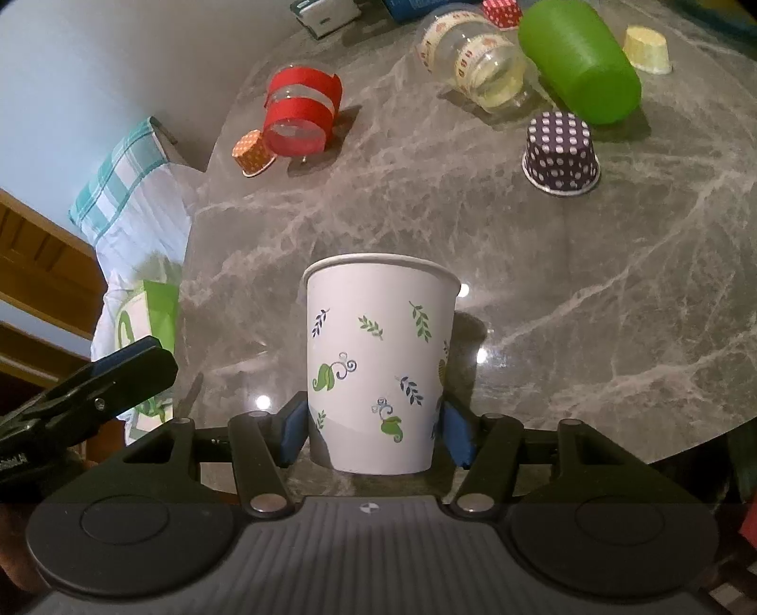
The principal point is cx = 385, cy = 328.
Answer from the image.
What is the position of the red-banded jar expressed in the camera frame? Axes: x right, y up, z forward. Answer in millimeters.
(-58, 161, 239)
